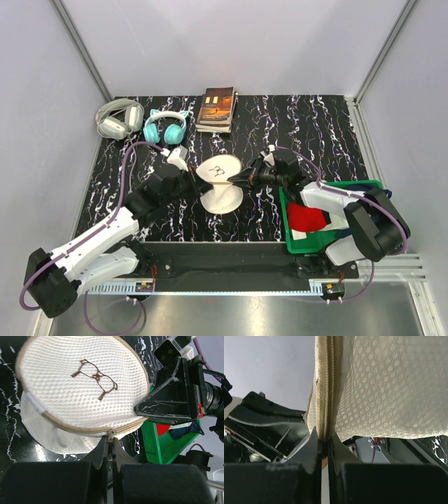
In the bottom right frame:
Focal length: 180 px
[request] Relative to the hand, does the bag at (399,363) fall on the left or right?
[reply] Right
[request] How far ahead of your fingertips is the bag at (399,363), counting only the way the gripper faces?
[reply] 2.9 cm
